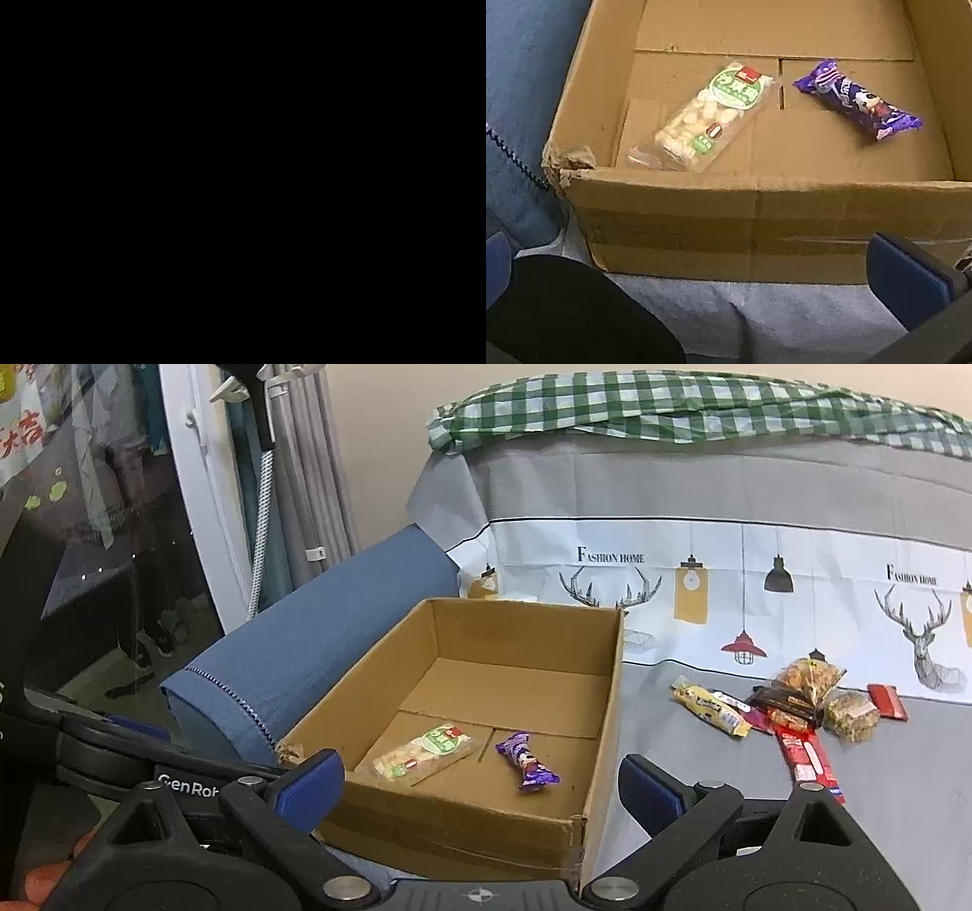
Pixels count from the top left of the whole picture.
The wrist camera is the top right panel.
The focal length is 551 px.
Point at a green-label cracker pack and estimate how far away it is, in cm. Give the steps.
Location: (704, 115)
Edges: (686, 103), (725, 146)
Size in the image = √((725 − 686)² + (146 − 103)²) = 58 px
Physical size ≈ 4.4 cm
Depth = focal length × physical size / size in the image = 551 × 4.4 / 58 = 41.8 cm
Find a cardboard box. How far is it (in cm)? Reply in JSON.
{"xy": [781, 221], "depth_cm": 30.9}
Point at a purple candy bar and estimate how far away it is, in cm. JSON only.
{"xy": [859, 107], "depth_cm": 40.6}
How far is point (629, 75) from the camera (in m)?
0.478
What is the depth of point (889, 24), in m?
0.505
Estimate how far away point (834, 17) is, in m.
0.517
